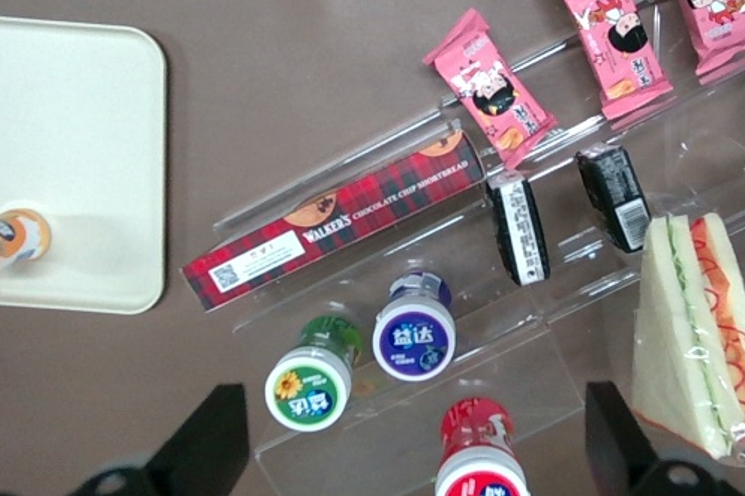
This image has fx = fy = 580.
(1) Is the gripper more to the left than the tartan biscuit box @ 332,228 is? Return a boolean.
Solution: False
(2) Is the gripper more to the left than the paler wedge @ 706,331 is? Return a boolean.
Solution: True
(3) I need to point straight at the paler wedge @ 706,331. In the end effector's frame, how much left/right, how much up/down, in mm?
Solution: right 155, down 54
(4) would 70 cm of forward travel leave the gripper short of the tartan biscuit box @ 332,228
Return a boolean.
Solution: False
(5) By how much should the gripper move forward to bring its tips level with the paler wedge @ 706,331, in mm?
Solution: 179
